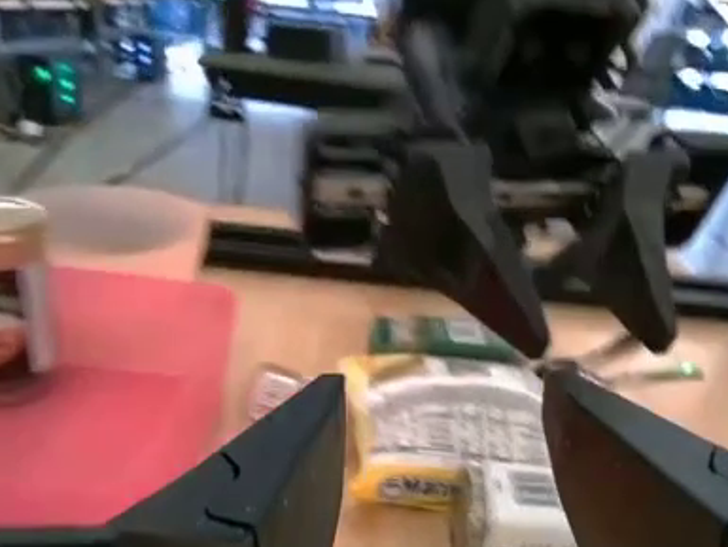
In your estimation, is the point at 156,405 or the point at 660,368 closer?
the point at 156,405

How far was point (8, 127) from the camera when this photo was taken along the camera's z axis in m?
3.999

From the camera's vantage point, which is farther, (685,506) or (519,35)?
(519,35)

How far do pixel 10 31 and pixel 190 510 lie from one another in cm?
500.7

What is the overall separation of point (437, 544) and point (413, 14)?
0.270 m

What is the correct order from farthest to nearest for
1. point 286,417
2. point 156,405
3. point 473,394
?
point 156,405 > point 473,394 > point 286,417

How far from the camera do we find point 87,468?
32.9 centimetres

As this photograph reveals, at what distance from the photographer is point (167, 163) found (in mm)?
3665

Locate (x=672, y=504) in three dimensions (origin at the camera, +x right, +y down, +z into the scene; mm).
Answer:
(34, 25, 65)

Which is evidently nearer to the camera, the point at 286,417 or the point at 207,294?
the point at 286,417

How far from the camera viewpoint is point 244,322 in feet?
1.614

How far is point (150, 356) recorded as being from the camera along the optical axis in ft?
1.348

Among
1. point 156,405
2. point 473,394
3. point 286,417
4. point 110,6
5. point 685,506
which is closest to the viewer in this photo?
point 685,506

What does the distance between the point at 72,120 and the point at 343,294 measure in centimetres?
450.3

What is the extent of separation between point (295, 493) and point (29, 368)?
353mm

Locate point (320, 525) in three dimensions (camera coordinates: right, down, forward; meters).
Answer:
(-0.006, 0.035, 0.083)

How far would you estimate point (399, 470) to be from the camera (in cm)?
30.9

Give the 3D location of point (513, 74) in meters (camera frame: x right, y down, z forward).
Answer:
(0.059, -0.078, 0.240)

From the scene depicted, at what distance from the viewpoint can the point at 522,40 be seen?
226 mm

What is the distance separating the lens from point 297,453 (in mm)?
74

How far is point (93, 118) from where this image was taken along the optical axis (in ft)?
14.993

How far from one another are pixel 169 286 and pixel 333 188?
0.655 ft

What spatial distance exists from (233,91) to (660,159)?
2.722 feet
